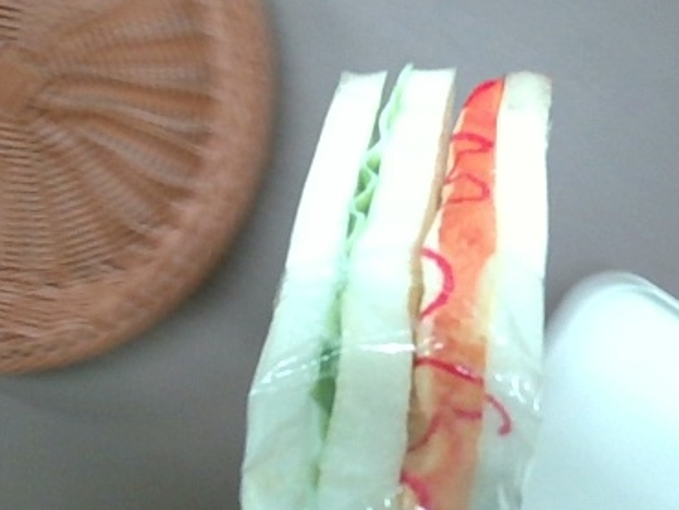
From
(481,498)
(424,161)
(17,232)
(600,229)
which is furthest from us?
(17,232)

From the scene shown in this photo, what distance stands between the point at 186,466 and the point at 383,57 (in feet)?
0.85

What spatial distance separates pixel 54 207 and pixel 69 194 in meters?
0.01

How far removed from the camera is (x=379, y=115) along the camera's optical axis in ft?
0.51

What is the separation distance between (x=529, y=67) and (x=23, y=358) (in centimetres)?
30.2

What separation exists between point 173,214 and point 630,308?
0.26m

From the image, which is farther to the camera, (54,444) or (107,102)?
(54,444)

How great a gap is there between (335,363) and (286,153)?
300mm

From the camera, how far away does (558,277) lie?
15.43 inches

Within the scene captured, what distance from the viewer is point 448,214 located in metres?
0.13

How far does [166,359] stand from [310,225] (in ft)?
1.02

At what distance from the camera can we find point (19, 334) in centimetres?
39.2

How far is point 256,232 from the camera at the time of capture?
1.348 feet

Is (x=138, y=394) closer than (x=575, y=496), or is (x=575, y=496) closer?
(x=575, y=496)

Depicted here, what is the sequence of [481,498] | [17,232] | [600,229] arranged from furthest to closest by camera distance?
[17,232], [600,229], [481,498]

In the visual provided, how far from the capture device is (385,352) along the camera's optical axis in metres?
0.11

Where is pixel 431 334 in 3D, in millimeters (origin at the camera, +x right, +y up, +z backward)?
(15, -13, -114)

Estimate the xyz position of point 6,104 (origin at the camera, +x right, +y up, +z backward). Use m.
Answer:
(-0.176, 0.080, -0.413)

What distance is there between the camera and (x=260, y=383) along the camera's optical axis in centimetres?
11.8

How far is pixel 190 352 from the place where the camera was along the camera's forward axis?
42.4cm

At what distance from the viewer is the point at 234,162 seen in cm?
35.1

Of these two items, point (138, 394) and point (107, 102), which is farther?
point (138, 394)

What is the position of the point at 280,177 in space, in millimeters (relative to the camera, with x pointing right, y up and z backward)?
(-31, 42, -406)
